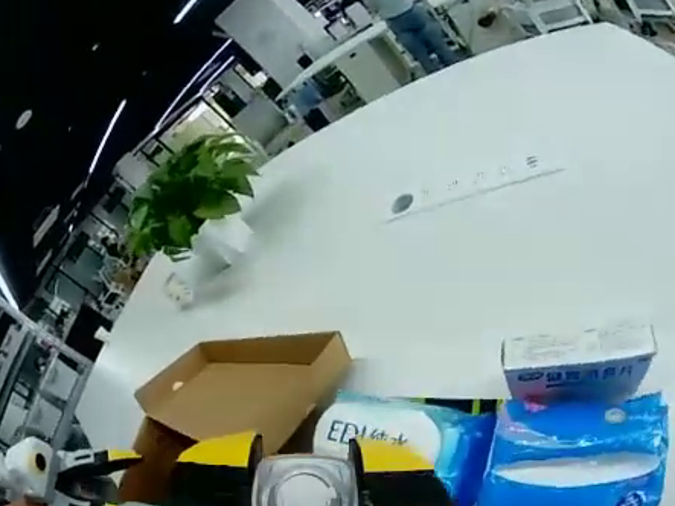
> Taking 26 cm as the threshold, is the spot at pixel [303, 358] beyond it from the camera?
Yes
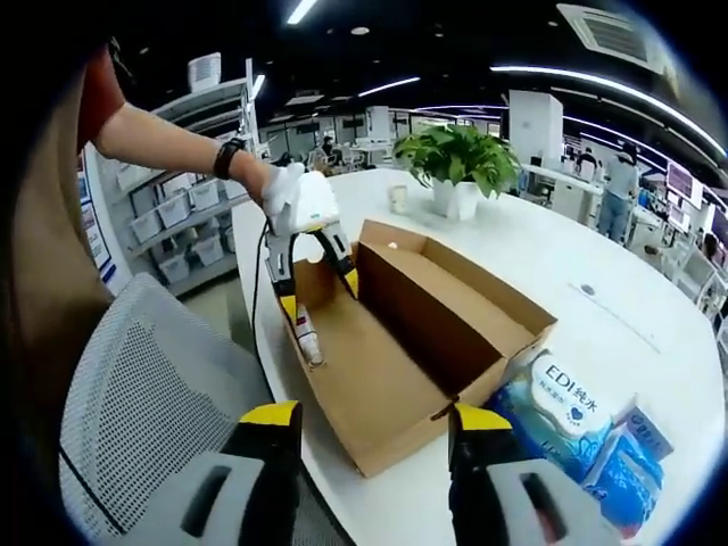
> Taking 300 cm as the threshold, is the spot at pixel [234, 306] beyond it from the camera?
No
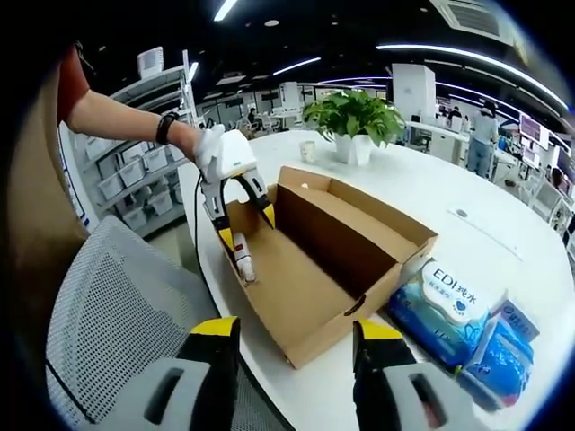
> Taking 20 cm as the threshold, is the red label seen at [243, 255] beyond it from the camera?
Yes
